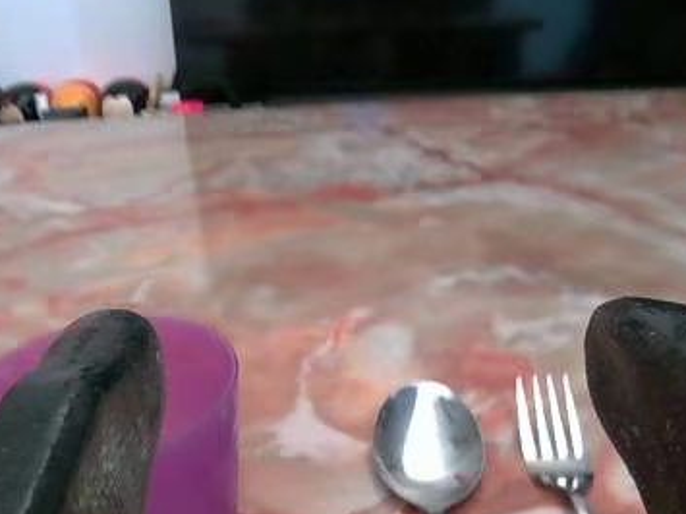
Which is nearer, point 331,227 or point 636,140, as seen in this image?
point 331,227

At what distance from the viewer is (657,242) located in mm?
470

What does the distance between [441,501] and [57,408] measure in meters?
0.201

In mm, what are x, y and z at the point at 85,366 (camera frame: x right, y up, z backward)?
(-26, -11, -78)

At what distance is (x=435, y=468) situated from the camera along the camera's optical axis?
255 millimetres

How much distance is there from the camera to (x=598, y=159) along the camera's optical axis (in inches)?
25.29

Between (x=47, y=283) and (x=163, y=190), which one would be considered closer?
(x=47, y=283)

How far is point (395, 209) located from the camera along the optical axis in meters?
0.546

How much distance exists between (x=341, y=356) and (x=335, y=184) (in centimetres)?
27.4

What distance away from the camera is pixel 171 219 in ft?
1.803

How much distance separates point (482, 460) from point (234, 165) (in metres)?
0.465

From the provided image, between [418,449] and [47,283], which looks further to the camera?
[47,283]

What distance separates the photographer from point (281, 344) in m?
0.366

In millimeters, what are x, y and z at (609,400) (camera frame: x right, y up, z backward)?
(34, -18, -101)

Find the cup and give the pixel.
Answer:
[171, 482]

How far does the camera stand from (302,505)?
262 millimetres

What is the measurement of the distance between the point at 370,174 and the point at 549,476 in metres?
0.390

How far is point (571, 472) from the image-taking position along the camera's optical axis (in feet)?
0.868
